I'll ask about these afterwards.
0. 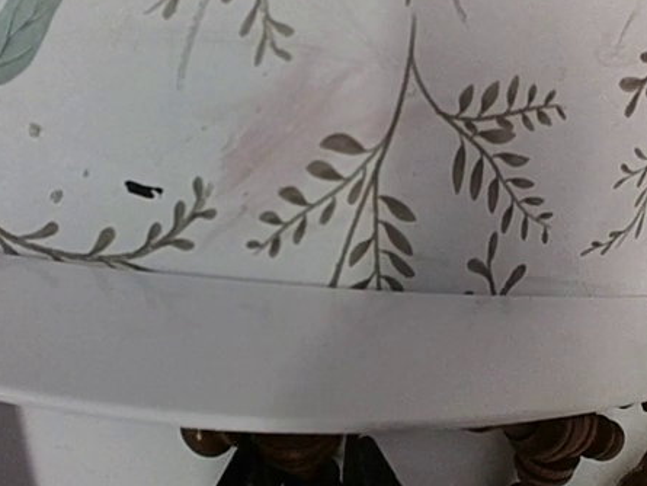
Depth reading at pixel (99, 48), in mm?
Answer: 67 mm.
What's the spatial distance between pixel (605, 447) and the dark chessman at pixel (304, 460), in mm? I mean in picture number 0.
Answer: 77 mm.
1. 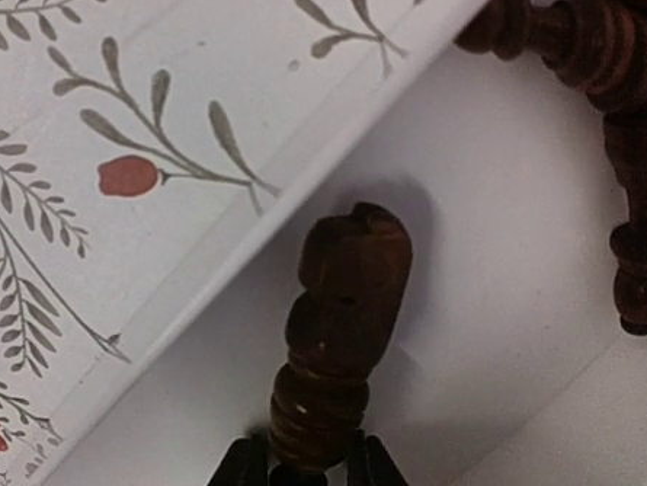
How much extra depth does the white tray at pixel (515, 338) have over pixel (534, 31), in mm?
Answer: 27 mm.
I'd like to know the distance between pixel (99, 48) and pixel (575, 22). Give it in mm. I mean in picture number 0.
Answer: 84 mm.
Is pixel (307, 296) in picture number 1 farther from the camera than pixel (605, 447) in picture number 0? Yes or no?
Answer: No.
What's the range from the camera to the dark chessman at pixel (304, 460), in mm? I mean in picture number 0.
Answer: 78 mm.
